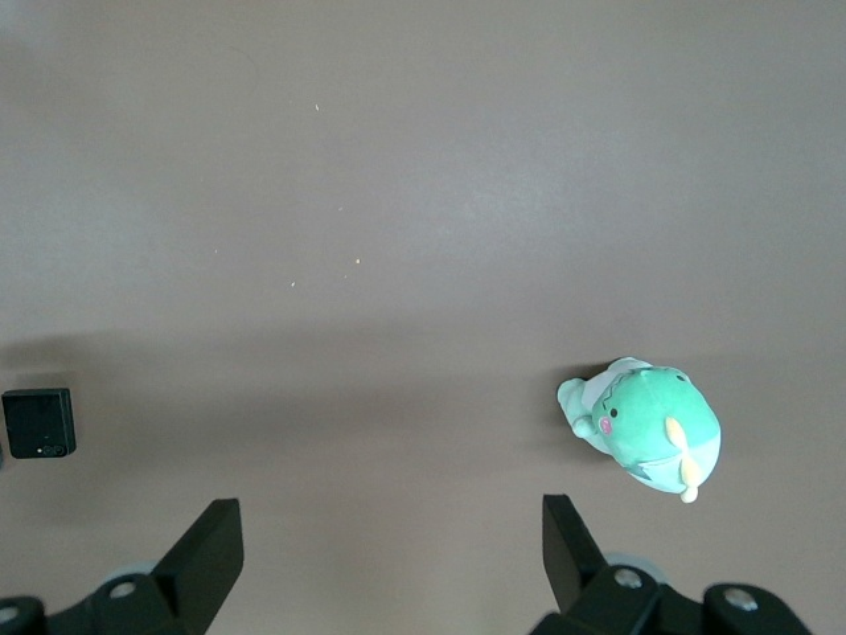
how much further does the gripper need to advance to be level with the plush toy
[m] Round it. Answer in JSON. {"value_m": 0.27}
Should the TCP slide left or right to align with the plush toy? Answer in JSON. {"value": "right"}
